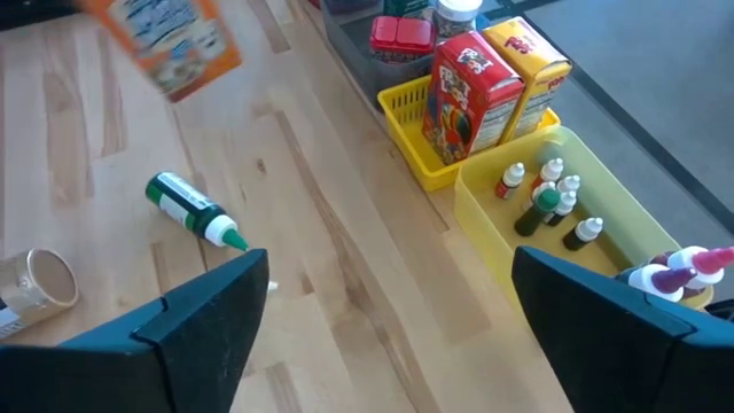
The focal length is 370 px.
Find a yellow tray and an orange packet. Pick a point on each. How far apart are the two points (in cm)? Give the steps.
Yellow tray: at (633, 240), depth: about 32.3 cm
Orange packet: at (174, 36), depth: about 26.3 cm
Gap in the image plane: about 40.0 cm
Depth gap = 32.3 - 26.3 = 6.0 cm
Total distance = sqrt(gap in the image plane^2 + depth gap^2) = sqrt(40.0^2 + 6.0^2) = 40.4 cm
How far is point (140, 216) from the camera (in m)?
0.378
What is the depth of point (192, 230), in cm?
34.7
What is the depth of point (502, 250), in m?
0.299
